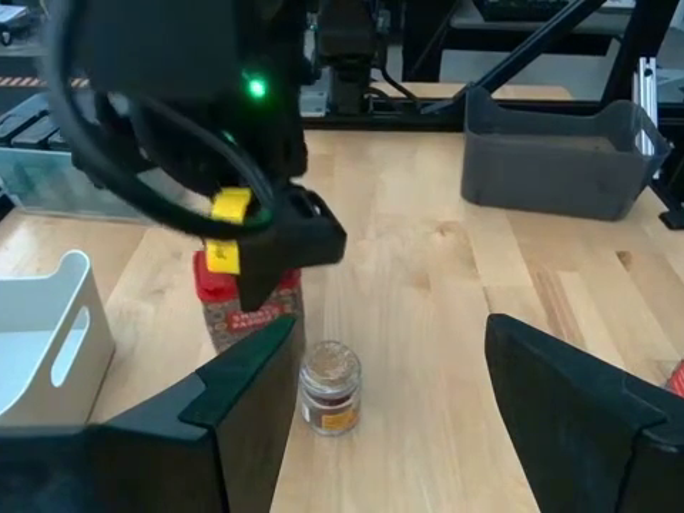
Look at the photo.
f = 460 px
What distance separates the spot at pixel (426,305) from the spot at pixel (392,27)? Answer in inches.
24.8 in
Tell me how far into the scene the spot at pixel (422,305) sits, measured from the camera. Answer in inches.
Looks like 15.5 in.
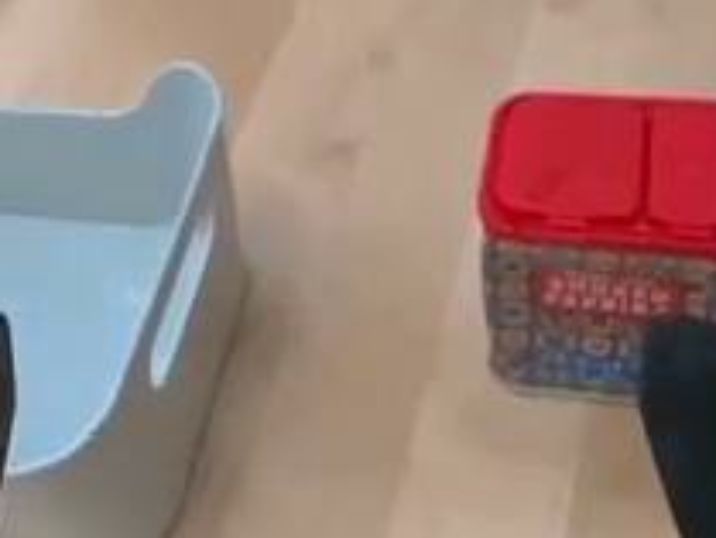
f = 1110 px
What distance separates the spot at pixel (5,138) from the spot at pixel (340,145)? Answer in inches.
4.8 in
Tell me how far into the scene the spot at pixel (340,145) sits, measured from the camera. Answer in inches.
Looks like 16.0 in.
